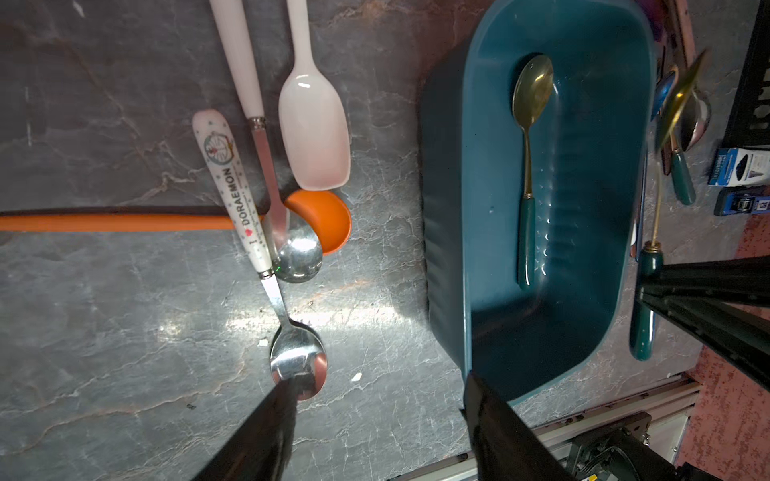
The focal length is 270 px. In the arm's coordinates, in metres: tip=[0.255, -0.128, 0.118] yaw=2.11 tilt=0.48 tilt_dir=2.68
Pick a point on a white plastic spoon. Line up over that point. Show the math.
White plastic spoon: pixel (312, 133)
Where the gripper would land: (322, 283)
Error right in the image ≈ -0.005 m
Error up in the image ≈ 0.091 m
Image right, in the arm's axes = (cos(yaw), sin(yaw)) = (cos(2.11), sin(2.11)) = (-0.513, 0.858)
Image up, in the arm's axes = (-sin(yaw), cos(yaw)) = (-0.858, -0.513)
Move = error right × image right + error up × image up = -0.005 × (-0.513, 0.858) + 0.091 × (-0.858, -0.513) = (-0.076, -0.051) m
Target = tip + move = (0.255, -0.128) + (-0.076, -0.051) = (0.179, -0.179) m
Distance to move = √((-0.076)² + (-0.051)²) = 0.092 m
Lined up to begin with (within 0.02 m)? 0.092 ≥ 0.02, so no
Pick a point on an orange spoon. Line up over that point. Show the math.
Orange spoon: pixel (329, 220)
Where the gripper would land: (322, 283)
Error right in the image ≈ 0.003 m
Error up in the image ≈ 0.044 m
Image right, in the arm's axes = (cos(yaw), sin(yaw)) = (cos(2.11), sin(2.11)) = (-0.513, 0.858)
Image up, in the arm's axes = (-sin(yaw), cos(yaw)) = (-0.858, -0.513)
Move = error right × image right + error up × image up = 0.003 × (-0.513, 0.858) + 0.044 × (-0.858, -0.513) = (-0.039, -0.020) m
Target = tip + move = (0.255, -0.128) + (-0.039, -0.020) = (0.216, -0.148) m
Distance to move = √((-0.039)² + (-0.020)²) = 0.044 m
Lined up to begin with (within 0.02 m)? 0.044 ≥ 0.02, so no
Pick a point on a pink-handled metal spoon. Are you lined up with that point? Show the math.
Pink-handled metal spoon: pixel (266, 166)
Where the gripper would land: (322, 283)
Error right in the image ≈ -0.030 m
Error up in the image ≈ 0.074 m
Image right, in the arm's axes = (cos(yaw), sin(yaw)) = (cos(2.11), sin(2.11)) = (-0.513, 0.858)
Image up, in the arm's axes = (-sin(yaw), cos(yaw)) = (-0.858, -0.513)
Move = error right × image right + error up × image up = -0.030 × (-0.513, 0.858) + 0.074 × (-0.858, -0.513) = (-0.048, -0.064) m
Target = tip + move = (0.255, -0.128) + (-0.048, -0.064) = (0.207, -0.192) m
Distance to move = √((-0.048)² + (-0.064)²) = 0.080 m
Lined up (within 0.02 m)? 0.080 ≥ 0.02, so no
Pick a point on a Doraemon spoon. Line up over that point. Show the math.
Doraemon spoon: pixel (240, 199)
Where the gripper would land: (322, 283)
Error right in the image ≈ -0.044 m
Error up in the image ≈ 0.058 m
Image right, in the arm's axes = (cos(yaw), sin(yaw)) = (cos(2.11), sin(2.11)) = (-0.513, 0.858)
Image up, in the arm's axes = (-sin(yaw), cos(yaw)) = (-0.858, -0.513)
Move = error right × image right + error up × image up = -0.044 × (-0.513, 0.858) + 0.058 × (-0.858, -0.513) = (-0.027, -0.068) m
Target = tip + move = (0.255, -0.128) + (-0.027, -0.068) = (0.228, -0.196) m
Distance to move = √((-0.027)² + (-0.068)²) = 0.073 m
Lined up to begin with (within 0.02 m)? 0.073 ≥ 0.02, so no
